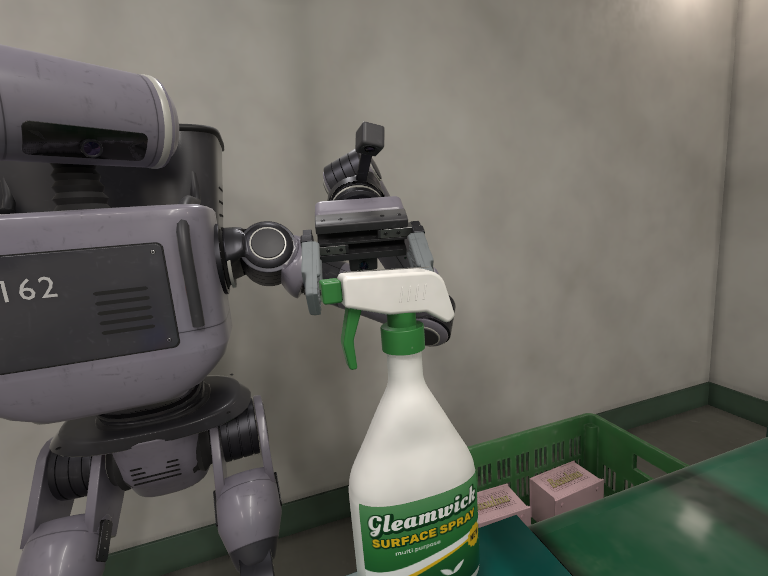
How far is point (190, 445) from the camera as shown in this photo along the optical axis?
74.6 centimetres

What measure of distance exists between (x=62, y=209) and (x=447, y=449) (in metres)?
0.593

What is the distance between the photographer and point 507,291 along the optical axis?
58.41 inches

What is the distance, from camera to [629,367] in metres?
1.751

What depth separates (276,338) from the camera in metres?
1.234

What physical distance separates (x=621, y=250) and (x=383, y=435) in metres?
1.705

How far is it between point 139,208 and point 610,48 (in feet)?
5.666

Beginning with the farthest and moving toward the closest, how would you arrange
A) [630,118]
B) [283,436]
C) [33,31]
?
[630,118] > [283,436] > [33,31]

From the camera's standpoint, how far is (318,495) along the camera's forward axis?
1349 millimetres

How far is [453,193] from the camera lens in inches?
53.25

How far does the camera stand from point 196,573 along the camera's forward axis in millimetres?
1216

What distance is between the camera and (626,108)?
1.533 metres

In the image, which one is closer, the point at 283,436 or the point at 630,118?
the point at 283,436

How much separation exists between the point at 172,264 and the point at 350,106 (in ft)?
2.867

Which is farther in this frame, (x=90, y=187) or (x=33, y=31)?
(x=33, y=31)

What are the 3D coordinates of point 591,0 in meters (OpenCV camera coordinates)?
(0.762, -1.056, 1.412)

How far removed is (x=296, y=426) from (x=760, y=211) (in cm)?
210.5

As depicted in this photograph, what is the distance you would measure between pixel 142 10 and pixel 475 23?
991 millimetres

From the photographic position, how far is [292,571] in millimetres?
1196

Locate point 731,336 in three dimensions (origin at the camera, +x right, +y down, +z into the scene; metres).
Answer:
(1.645, 0.230, 1.820)

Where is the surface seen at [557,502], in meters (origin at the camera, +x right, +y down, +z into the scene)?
(0.300, 0.371, 0.665)

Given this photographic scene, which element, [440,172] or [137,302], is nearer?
[137,302]

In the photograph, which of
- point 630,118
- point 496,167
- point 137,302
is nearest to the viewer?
point 137,302
